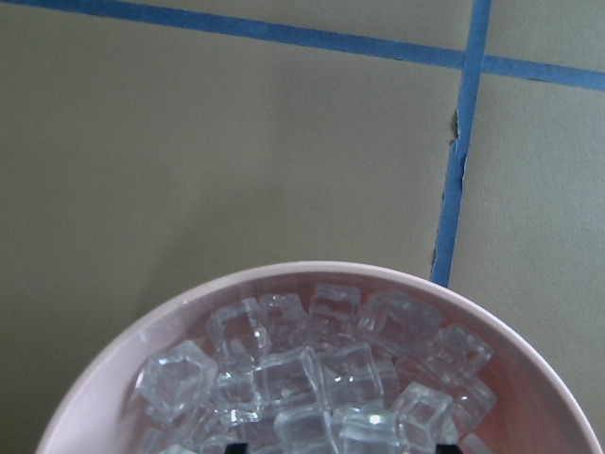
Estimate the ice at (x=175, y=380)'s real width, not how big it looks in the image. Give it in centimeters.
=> It measures about 3.1 cm.
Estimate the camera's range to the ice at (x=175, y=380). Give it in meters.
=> The ice at (x=175, y=380) sits about 0.183 m away.
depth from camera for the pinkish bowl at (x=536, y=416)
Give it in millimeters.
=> Depth: 166 mm.
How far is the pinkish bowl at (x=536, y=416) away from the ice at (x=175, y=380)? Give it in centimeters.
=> It comes to 14.4 cm.
